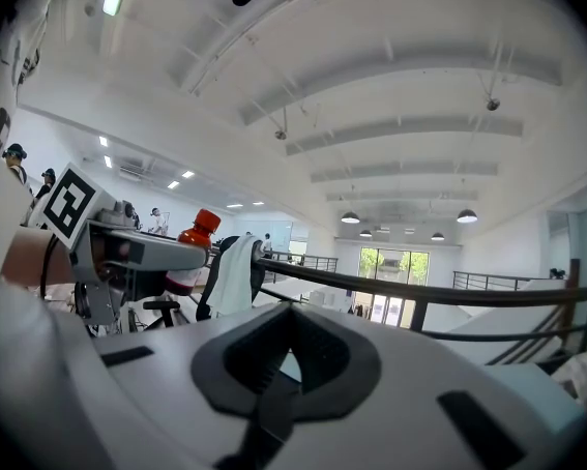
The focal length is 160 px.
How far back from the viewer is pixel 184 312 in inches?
68.36

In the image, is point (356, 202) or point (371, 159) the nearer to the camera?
point (371, 159)

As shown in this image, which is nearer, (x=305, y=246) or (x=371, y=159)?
(x=371, y=159)

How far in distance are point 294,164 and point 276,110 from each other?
81.80 inches

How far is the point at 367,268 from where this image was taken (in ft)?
19.190

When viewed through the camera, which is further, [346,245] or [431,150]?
[346,245]

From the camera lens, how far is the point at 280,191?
3998 millimetres

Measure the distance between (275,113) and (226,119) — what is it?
1049mm

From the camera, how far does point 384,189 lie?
4572mm

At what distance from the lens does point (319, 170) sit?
439.5cm

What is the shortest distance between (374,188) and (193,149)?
5.028 meters

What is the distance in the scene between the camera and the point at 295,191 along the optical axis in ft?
14.618

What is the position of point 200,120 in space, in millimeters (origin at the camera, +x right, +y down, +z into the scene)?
(-1772, -2133, 2291)

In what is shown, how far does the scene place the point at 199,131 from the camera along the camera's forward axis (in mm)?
2336

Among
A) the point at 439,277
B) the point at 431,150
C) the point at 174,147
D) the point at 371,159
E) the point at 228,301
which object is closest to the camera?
the point at 228,301

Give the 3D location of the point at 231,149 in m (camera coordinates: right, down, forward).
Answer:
(-1.299, -1.763, 2.884)

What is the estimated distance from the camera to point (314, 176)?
4.825m

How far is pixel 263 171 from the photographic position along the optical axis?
355.6 cm

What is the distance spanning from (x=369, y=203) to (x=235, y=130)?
493.5 centimetres

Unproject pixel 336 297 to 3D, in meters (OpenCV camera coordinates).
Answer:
(1.719, 2.510, 5.904)

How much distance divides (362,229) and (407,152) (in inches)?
135.31

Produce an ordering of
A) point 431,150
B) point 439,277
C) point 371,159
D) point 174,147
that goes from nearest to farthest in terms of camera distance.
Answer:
point 174,147
point 431,150
point 371,159
point 439,277

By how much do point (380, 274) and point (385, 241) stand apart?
4.350ft
